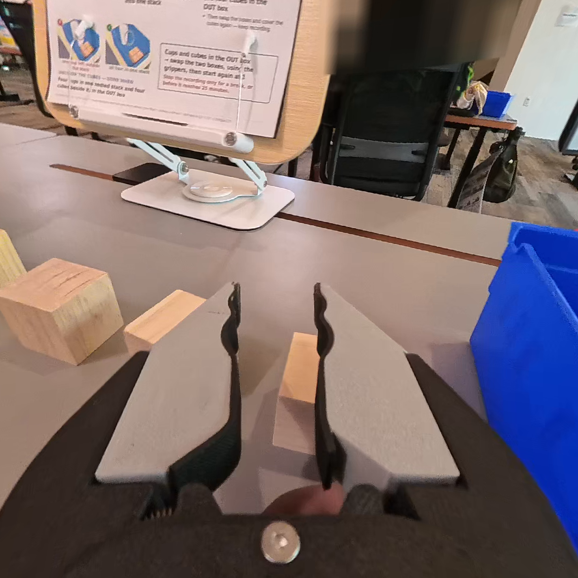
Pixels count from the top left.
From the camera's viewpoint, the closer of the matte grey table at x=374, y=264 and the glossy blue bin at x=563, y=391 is the glossy blue bin.
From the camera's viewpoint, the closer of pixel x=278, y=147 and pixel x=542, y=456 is pixel x=542, y=456.
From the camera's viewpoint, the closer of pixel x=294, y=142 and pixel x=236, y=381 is pixel x=236, y=381.
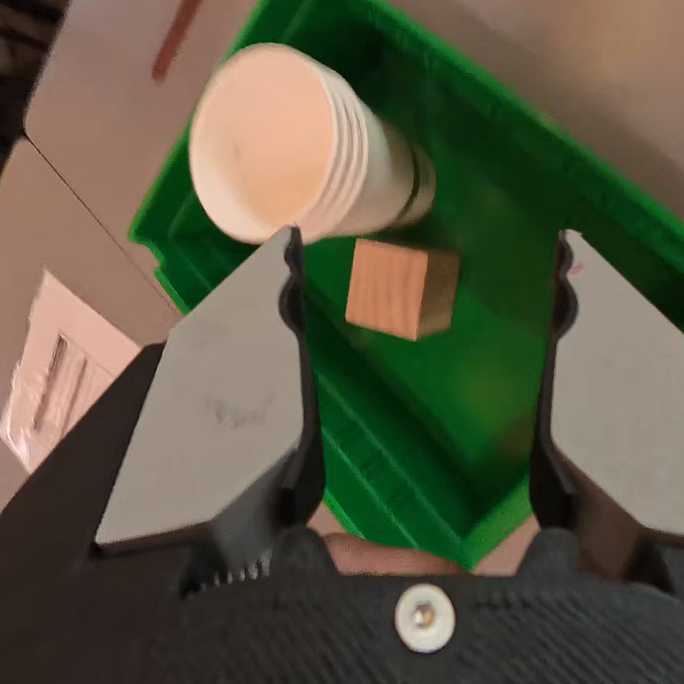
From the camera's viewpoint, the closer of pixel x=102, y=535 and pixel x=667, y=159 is pixel x=102, y=535.
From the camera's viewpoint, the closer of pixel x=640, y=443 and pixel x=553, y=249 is pixel x=640, y=443.
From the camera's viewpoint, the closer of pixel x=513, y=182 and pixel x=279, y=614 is pixel x=279, y=614.
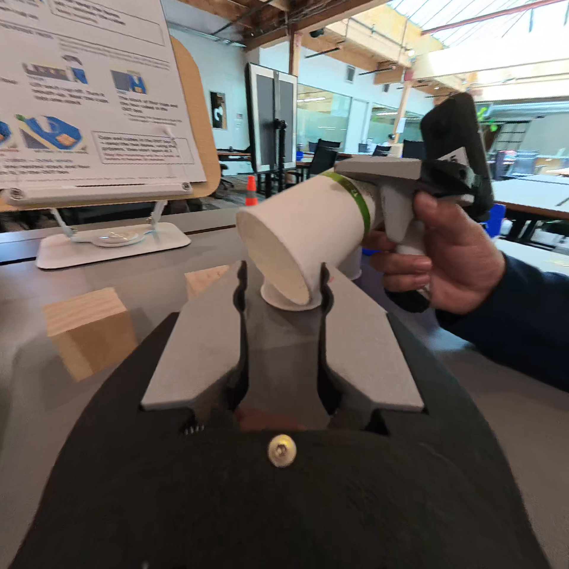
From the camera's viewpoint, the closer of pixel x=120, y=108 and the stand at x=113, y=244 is pixel x=120, y=108.
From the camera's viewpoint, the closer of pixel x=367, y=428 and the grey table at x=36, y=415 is pixel x=367, y=428.
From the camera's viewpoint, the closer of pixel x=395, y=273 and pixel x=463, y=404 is pixel x=463, y=404.
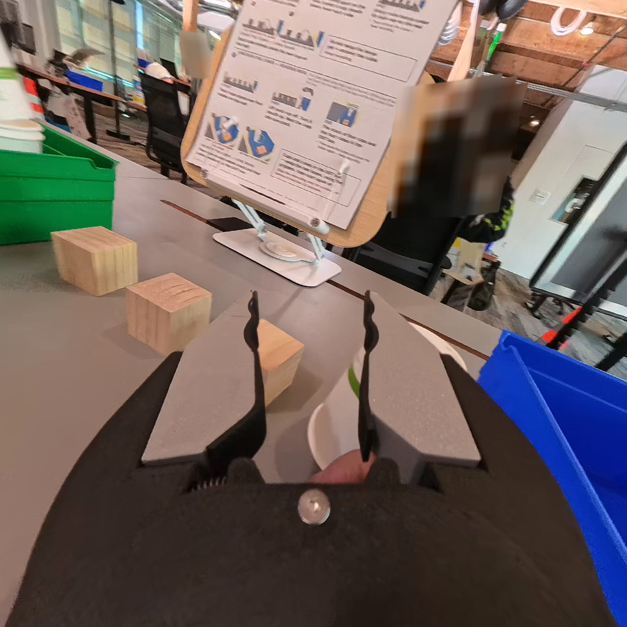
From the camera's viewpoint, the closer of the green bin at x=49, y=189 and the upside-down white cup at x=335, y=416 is the upside-down white cup.
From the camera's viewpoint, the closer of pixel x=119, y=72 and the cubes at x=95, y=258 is the cubes at x=95, y=258.
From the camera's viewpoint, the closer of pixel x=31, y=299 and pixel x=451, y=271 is pixel x=31, y=299.
